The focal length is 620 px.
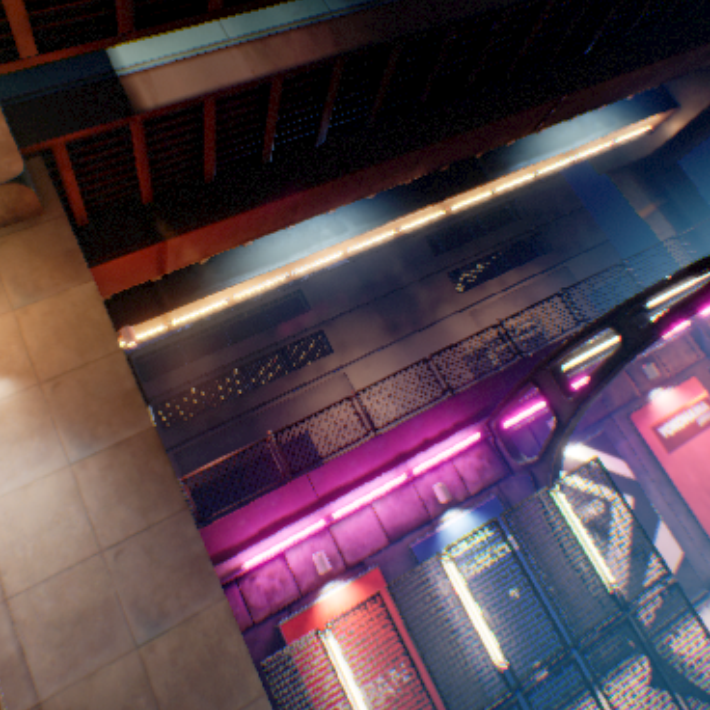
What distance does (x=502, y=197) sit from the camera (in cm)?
4523

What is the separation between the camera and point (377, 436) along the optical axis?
53.5ft

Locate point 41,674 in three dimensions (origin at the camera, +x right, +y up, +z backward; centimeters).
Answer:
(-473, -470, -951)

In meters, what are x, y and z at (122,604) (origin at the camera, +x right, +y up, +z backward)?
(-3.72, -3.87, -10.03)

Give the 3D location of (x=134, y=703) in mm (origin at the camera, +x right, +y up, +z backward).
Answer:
(-3375, -5135, -9764)

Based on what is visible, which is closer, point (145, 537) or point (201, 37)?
point (145, 537)

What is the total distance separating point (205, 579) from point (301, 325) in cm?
2873

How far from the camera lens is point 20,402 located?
1032 cm

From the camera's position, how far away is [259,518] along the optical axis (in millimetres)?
15037

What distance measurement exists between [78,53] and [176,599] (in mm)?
9480

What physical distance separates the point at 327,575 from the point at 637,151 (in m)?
27.5

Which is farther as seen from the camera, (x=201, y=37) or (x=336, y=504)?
(x=336, y=504)

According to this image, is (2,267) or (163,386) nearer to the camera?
(2,267)

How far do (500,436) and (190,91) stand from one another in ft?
36.1

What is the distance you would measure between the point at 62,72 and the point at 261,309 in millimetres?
27295

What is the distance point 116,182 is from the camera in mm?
14699

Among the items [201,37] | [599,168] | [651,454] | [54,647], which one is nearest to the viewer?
[54,647]

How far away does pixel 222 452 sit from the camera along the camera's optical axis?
1403 inches

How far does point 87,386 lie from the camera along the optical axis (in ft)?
35.1

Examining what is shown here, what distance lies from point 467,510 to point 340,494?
318cm

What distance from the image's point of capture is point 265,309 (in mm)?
39362

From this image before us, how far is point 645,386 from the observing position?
1869 centimetres

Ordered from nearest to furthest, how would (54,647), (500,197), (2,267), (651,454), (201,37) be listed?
1. (54,647)
2. (2,267)
3. (201,37)
4. (651,454)
5. (500,197)
